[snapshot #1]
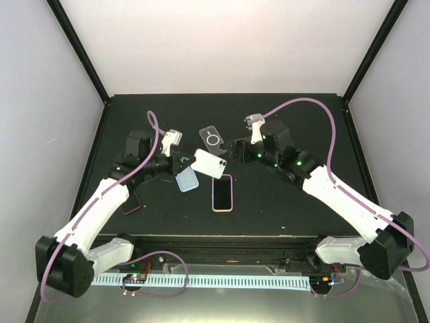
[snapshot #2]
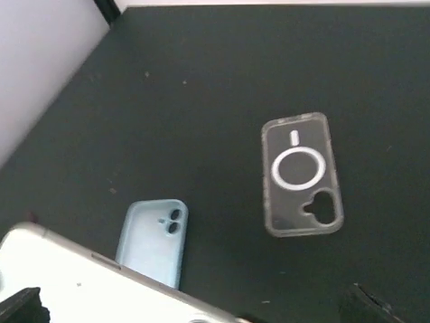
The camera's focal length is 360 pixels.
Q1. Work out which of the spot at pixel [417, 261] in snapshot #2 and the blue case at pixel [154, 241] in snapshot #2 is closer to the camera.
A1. the spot at pixel [417, 261] in snapshot #2

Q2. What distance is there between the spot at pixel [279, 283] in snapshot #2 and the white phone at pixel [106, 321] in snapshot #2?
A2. roughly 20.5 cm

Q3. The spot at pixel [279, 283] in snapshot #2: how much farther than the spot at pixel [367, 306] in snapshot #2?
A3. roughly 26.6 cm

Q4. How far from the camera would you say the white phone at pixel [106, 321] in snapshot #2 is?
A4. roughly 18.2 cm

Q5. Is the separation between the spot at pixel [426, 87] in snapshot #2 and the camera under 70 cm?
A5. yes

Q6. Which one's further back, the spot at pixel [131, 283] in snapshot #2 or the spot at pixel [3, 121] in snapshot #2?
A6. the spot at pixel [3, 121] in snapshot #2

